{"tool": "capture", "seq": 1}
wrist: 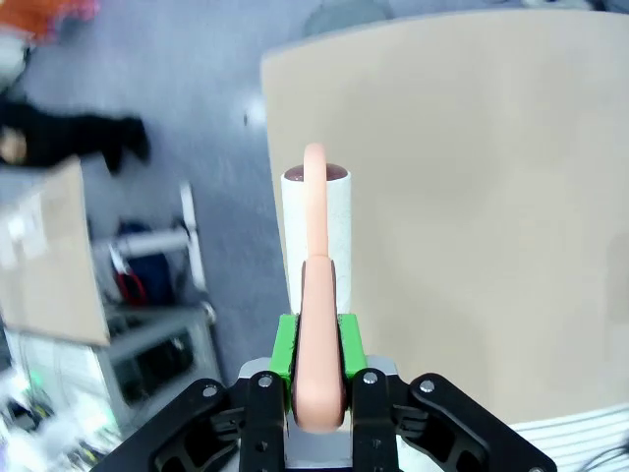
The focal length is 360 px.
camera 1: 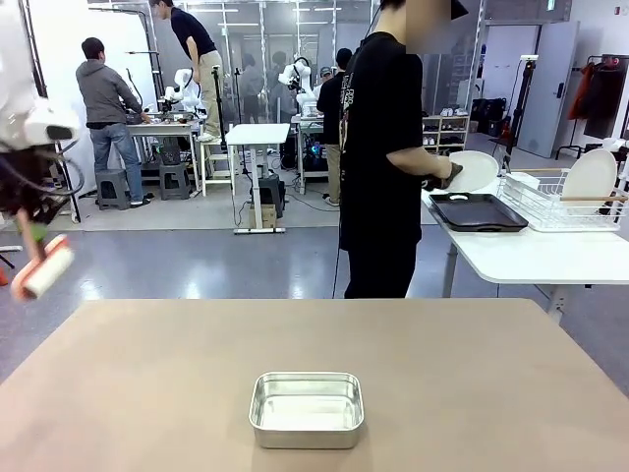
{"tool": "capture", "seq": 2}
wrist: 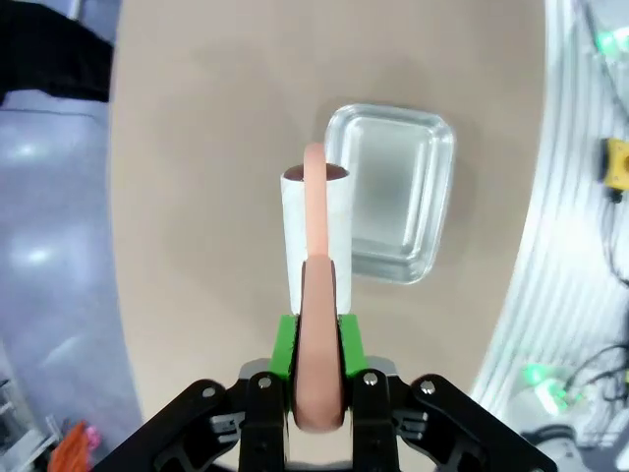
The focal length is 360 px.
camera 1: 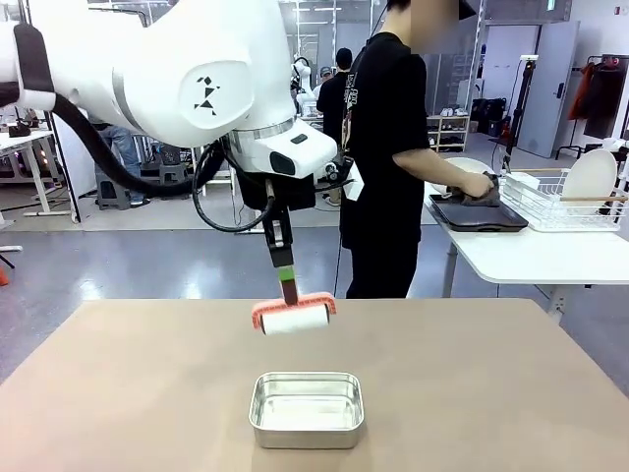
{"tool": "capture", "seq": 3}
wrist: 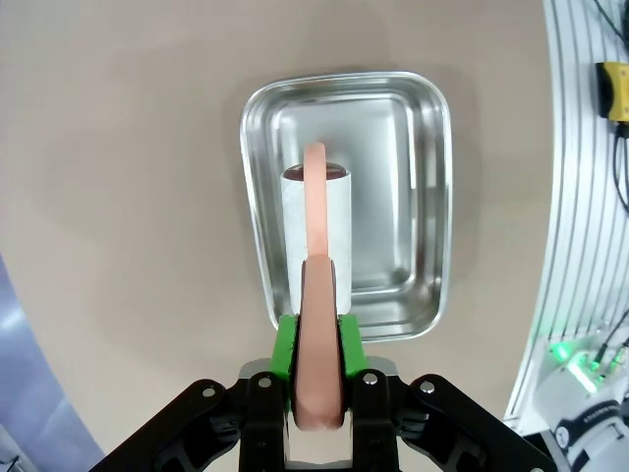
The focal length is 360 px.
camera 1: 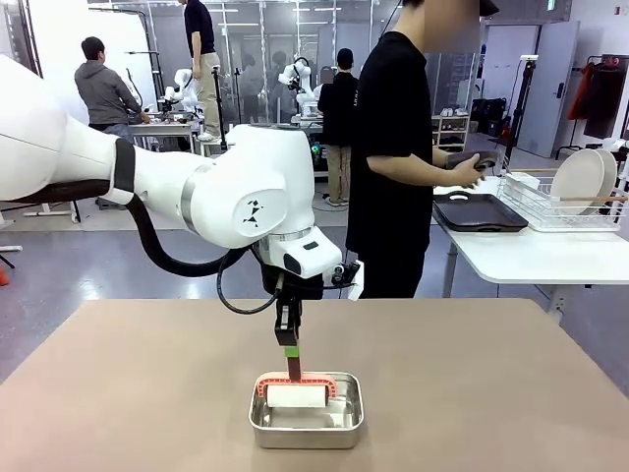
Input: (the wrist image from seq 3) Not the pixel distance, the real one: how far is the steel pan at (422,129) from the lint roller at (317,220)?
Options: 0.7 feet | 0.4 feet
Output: 0.4 feet
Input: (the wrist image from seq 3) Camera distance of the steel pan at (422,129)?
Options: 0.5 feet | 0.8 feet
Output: 0.8 feet
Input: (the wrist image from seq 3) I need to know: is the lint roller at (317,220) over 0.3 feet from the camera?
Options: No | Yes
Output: Yes
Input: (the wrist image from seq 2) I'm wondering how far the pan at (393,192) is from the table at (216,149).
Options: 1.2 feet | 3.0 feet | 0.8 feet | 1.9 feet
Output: 0.8 feet
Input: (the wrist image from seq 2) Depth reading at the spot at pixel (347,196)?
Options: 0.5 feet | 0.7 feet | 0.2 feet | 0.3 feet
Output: 0.7 feet
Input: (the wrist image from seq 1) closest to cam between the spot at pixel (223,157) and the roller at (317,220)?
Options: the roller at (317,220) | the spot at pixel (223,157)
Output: the roller at (317,220)
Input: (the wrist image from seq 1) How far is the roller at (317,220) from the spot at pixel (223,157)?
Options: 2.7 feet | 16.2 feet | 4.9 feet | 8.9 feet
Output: 4.9 feet
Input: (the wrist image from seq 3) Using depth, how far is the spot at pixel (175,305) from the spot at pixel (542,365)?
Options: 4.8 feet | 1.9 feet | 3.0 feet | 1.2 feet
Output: 1.9 feet
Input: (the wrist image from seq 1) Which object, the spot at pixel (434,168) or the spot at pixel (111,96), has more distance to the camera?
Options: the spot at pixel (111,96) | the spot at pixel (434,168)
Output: the spot at pixel (111,96)
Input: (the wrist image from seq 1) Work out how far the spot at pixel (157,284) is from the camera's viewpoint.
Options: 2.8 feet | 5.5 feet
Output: 5.5 feet
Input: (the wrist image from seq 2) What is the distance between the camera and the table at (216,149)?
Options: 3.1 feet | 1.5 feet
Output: 1.5 feet
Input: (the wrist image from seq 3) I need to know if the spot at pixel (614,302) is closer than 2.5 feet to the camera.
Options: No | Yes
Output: Yes
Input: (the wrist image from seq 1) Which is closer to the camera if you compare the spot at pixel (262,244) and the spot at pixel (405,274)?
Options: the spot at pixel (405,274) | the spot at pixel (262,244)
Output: the spot at pixel (405,274)
